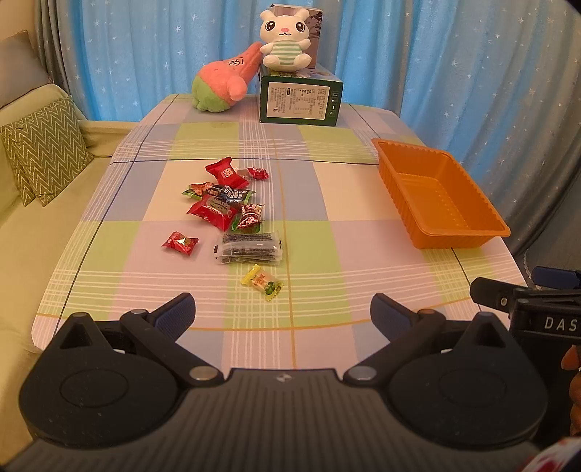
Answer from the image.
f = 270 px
> If I'm looking through this camera, how far away is the spot at pixel (330,304)?
Approx. 32.1 centimeters.
> If I'm looking through this camera, how far away is the spot at pixel (446,295)?
Approx. 33.9 centimeters.
> If I'm looking through this camera, how far away is the spot at pixel (245,344)?
Approx. 27.6 centimeters.
